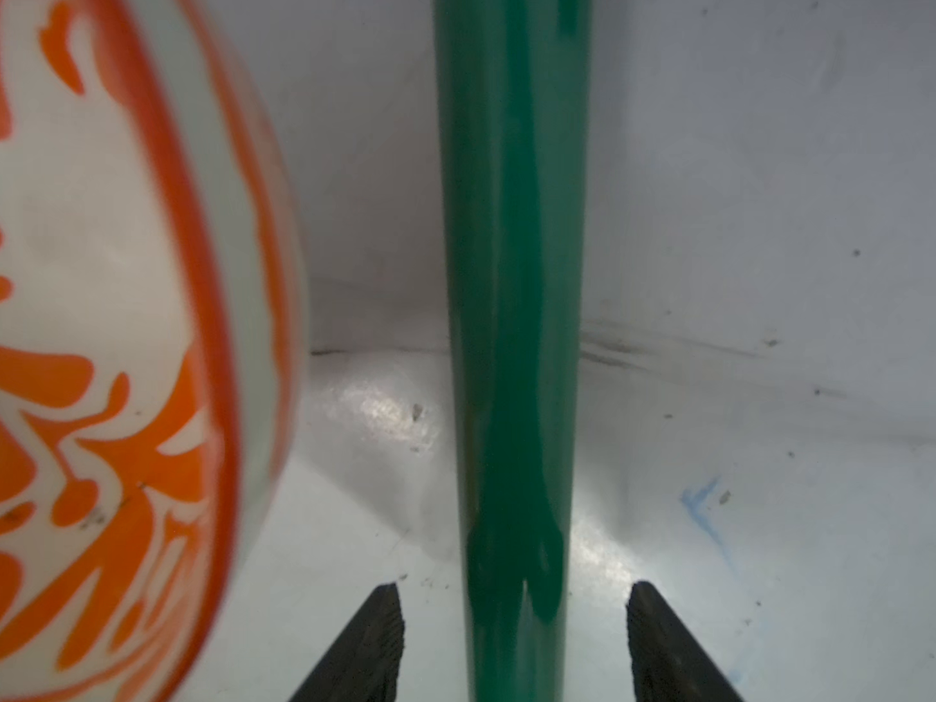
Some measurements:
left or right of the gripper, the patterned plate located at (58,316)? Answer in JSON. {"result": "left"}
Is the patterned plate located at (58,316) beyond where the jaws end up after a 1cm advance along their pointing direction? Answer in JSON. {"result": true}
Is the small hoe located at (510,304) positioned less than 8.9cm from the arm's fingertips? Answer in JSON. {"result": true}
